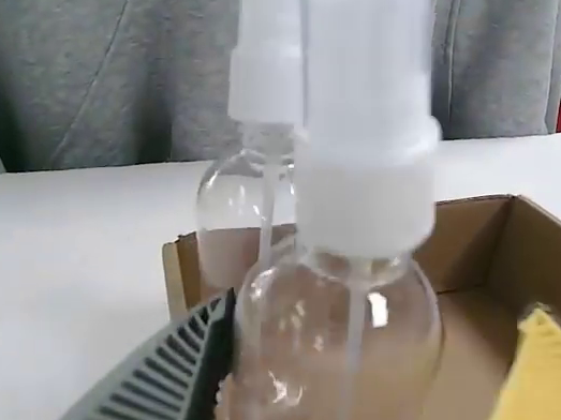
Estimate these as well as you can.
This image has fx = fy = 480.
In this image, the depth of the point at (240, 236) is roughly 14.0 cm.
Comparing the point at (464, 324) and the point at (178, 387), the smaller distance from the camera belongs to the point at (178, 387).
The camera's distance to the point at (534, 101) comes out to 42.6 cm.
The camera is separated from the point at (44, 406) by 18.8 cm.
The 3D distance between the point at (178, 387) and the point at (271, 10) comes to 8.9 cm.
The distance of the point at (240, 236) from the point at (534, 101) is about 38.4 cm.
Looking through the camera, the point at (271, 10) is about 11.9 cm away.
